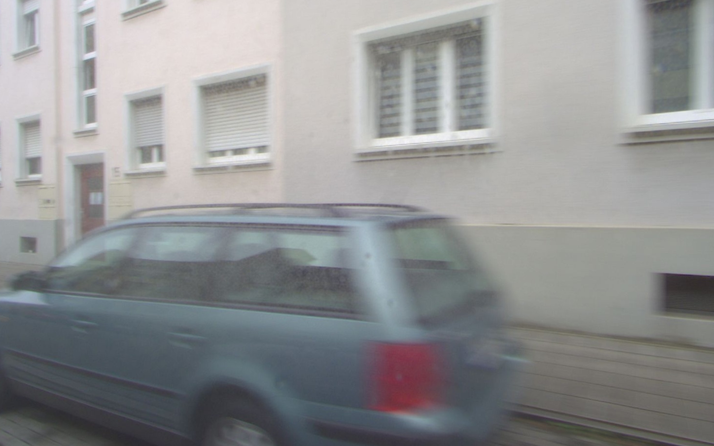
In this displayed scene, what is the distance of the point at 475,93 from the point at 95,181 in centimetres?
996

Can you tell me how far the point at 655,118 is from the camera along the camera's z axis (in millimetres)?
4849

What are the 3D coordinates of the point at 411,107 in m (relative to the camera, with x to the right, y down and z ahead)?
(0.70, -1.45, 6.17)

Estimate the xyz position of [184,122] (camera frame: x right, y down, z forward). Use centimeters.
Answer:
(-319, -179, 873)

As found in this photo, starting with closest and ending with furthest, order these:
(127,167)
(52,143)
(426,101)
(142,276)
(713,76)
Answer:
1. (142,276)
2. (713,76)
3. (426,101)
4. (127,167)
5. (52,143)

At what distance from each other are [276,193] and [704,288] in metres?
5.62

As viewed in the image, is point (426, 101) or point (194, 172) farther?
point (194, 172)

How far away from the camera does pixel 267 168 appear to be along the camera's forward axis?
7.70m

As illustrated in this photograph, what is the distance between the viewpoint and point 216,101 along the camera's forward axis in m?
8.54

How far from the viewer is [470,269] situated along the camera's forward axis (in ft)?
9.36

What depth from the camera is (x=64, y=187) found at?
36.7ft

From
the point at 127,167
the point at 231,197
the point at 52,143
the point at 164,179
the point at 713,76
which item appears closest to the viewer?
the point at 713,76

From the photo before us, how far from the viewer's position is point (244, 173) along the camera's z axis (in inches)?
315

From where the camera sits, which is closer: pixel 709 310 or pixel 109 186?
pixel 709 310

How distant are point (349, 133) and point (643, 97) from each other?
3.39 m

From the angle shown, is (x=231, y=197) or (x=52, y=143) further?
(x=52, y=143)

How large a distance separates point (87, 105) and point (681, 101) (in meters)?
11.4

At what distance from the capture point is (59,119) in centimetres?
1109

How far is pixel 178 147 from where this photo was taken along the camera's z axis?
348 inches

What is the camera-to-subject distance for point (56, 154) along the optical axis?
36.4 feet

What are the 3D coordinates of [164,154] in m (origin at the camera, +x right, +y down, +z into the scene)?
(-3.64, -1.25, 8.94)

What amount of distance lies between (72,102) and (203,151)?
469cm

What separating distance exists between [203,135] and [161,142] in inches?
51.5
